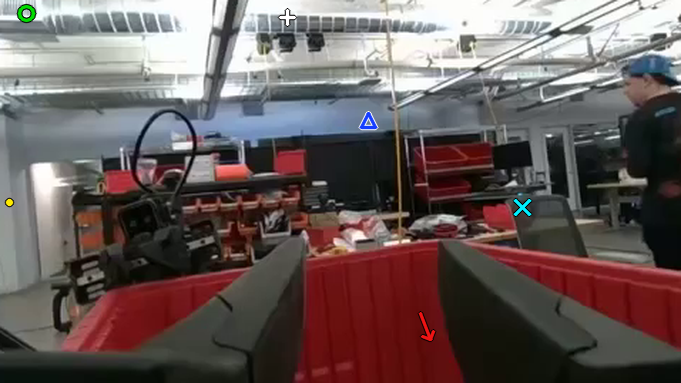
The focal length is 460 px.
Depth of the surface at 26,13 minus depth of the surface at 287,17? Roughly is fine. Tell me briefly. -2 feet.
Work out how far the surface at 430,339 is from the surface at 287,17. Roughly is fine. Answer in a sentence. They're about 13 feet apart.
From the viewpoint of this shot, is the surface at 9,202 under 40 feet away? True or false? true
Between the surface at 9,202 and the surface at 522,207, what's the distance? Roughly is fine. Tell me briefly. About 17 feet.
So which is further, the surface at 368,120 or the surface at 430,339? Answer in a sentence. The surface at 368,120, it's more distant.
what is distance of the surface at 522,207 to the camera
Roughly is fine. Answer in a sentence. That's 9 feet.
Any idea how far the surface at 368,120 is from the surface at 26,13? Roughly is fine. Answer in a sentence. They're about 12 feet apart.
